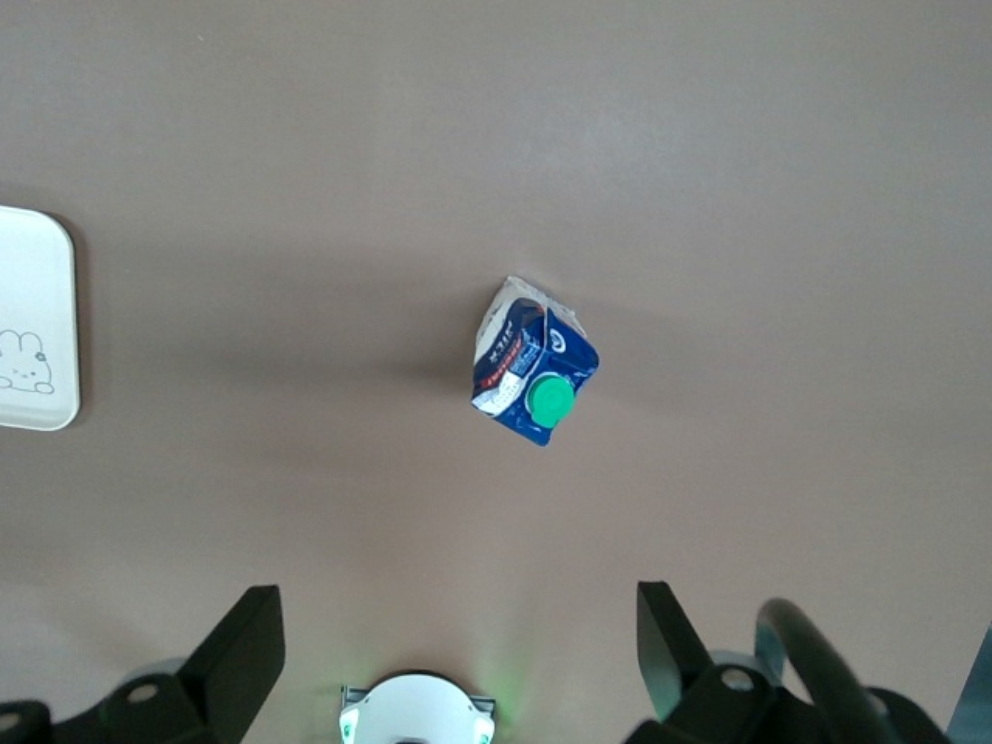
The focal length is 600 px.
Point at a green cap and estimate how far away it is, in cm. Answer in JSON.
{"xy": [549, 396], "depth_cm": 40.6}
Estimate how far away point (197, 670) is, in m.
0.11
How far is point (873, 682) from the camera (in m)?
0.74
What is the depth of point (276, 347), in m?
0.60
